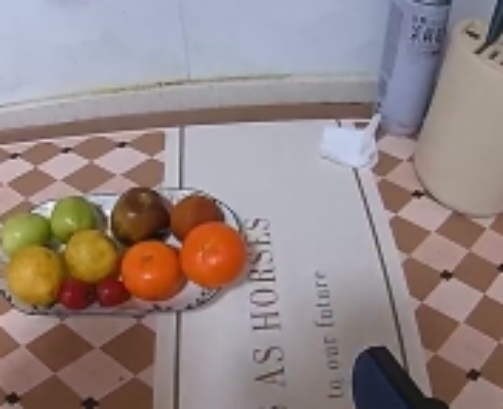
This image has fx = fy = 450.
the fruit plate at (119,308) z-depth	43.7 cm
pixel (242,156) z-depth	60.1 cm
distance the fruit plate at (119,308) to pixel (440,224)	39.0 cm
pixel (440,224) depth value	53.2 cm
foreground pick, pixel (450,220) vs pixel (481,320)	pixel (481,320)
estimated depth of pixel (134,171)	58.1 cm
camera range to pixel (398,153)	61.2 cm
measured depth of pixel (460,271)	49.0 cm
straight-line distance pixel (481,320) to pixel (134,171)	46.4 cm
